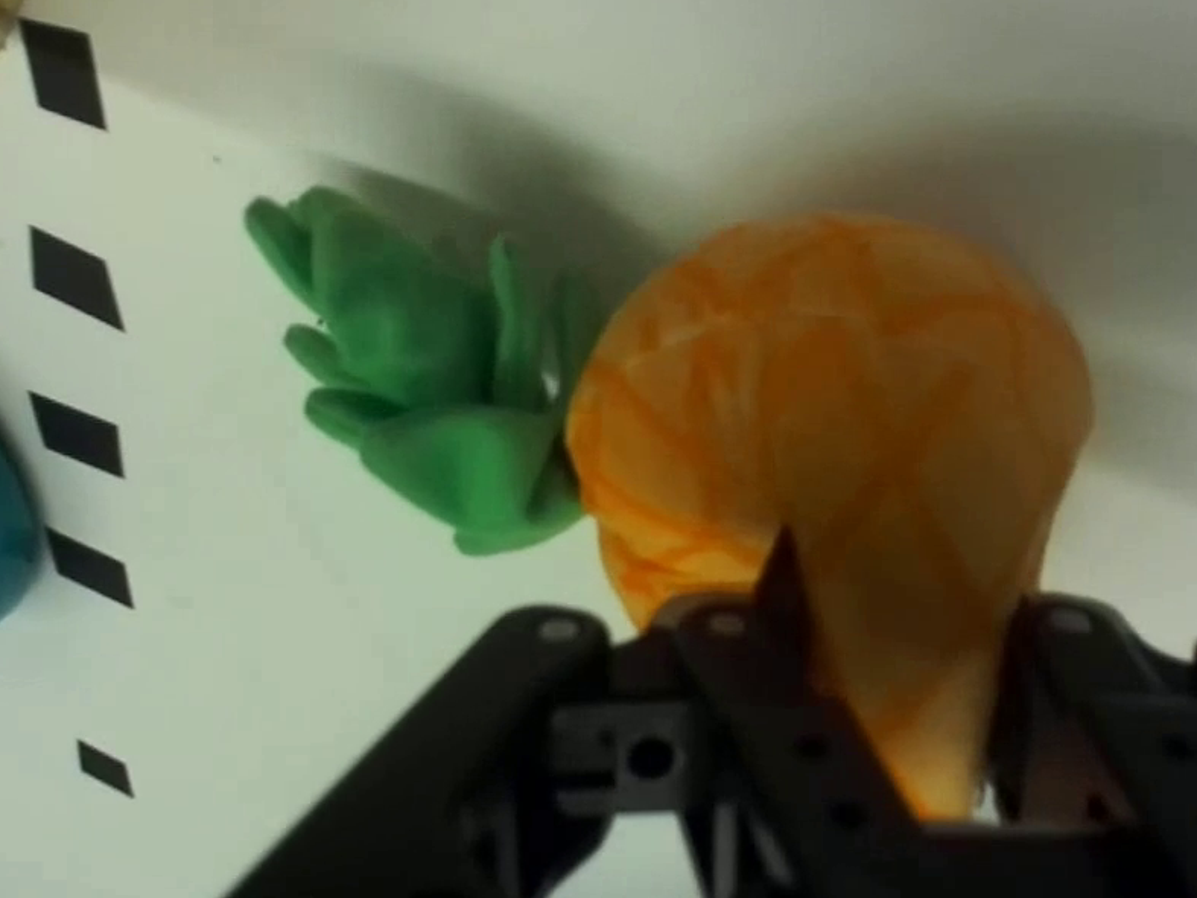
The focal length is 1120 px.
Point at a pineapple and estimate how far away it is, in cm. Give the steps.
Location: (803, 396)
Edges: (570, 411), (1042, 559)
Span in the image = √((1042 − 570)² + (559 − 411)²) = 495 px
True span ≈ 6.7 cm
Distance from the camera = focal length × true span ÷ span in the image = 1120 × 6.7 ÷ 495 = 15.2 cm
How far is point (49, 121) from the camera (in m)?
0.239
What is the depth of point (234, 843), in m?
0.381
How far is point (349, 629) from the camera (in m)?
0.297
